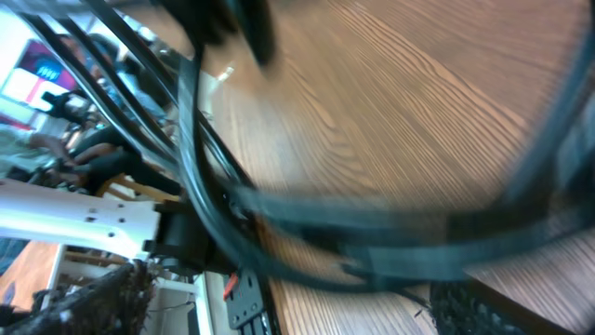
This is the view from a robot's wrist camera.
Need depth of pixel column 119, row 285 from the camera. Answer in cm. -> 7.3
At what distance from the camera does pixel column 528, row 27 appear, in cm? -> 33.9
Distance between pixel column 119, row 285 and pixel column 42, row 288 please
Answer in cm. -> 151.3
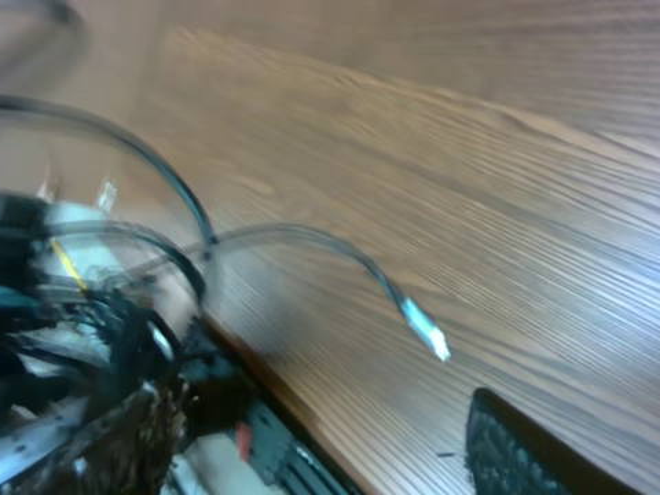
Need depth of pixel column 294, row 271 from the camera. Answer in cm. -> 51.5
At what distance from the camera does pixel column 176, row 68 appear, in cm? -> 76.4
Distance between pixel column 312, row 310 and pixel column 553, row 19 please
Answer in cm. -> 34.9
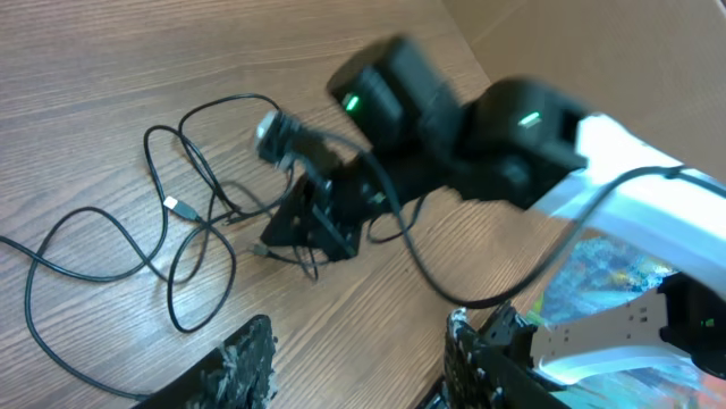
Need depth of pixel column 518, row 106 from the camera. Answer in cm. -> 23.9
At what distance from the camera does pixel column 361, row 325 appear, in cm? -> 54.8
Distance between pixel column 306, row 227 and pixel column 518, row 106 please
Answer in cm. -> 20.4
